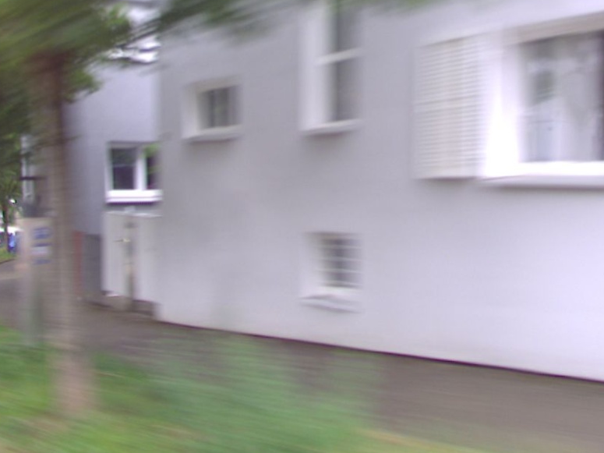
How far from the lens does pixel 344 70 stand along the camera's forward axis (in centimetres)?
879

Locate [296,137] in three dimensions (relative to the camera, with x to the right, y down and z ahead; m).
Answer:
(-0.05, -0.97, 8.79)

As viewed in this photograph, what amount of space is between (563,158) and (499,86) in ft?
2.78

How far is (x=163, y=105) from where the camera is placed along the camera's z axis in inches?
443

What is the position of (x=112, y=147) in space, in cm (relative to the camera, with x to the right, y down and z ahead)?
(-392, -161, 1666)

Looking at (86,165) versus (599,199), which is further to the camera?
(86,165)

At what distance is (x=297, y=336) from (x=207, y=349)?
4.08 ft

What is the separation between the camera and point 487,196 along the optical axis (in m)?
6.65

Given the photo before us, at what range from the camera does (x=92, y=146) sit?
16212mm

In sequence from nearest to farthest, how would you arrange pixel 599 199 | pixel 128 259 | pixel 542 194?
1. pixel 599 199
2. pixel 542 194
3. pixel 128 259

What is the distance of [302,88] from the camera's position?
868 centimetres

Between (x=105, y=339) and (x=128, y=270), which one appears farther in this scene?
(x=128, y=270)

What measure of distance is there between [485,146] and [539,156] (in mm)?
468

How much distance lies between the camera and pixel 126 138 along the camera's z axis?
16503 millimetres

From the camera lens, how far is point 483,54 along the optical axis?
21.6 ft

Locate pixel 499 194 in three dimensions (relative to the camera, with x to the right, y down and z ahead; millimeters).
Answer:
(1699, -270, 6551)

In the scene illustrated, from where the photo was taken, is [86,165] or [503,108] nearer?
[503,108]

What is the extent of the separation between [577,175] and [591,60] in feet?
2.94

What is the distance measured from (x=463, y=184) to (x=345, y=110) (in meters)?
2.34

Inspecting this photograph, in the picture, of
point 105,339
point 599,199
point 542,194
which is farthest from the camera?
point 105,339

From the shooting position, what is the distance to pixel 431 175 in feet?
23.4

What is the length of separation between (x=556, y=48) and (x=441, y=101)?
1105mm

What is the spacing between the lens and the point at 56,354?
8.91 m
